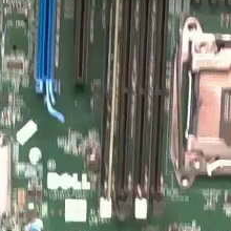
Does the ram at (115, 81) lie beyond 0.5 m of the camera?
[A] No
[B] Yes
A
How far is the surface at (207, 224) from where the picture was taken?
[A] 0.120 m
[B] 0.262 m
B
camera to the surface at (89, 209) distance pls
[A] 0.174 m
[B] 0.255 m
B
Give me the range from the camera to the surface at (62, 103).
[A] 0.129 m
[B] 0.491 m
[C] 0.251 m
C
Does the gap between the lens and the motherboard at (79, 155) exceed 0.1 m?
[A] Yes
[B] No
A
